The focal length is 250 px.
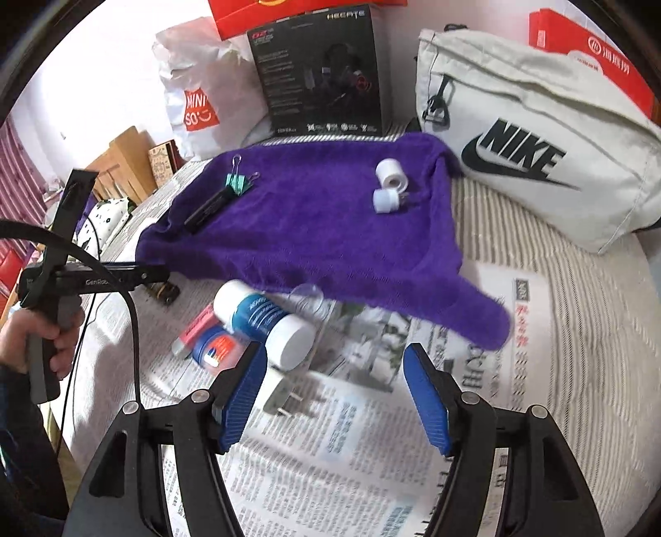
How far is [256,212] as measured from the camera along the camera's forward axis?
0.28 meters

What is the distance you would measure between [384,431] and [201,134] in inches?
20.62

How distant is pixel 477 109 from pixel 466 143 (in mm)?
45

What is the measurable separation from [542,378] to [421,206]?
19.6 cm

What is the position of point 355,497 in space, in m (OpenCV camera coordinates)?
(0.011, 0.128, 0.109)

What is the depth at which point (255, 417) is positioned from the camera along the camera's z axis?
150 mm

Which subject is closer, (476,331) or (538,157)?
(476,331)

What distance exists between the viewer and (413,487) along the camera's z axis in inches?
4.25

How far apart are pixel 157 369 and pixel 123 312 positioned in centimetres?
11.7

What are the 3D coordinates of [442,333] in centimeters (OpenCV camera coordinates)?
(7.6, 3.8, 16.9)

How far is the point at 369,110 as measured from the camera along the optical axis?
1.105 ft

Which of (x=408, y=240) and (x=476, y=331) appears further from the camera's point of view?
(x=408, y=240)

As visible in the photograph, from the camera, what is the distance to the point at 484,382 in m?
0.14

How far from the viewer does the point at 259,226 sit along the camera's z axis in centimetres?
26.3

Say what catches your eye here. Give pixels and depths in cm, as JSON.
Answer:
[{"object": "white bottle", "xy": [265, 320], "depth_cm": 15.8}]

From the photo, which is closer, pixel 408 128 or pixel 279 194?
pixel 279 194

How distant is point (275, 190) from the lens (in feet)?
0.99

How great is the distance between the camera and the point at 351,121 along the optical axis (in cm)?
36.3
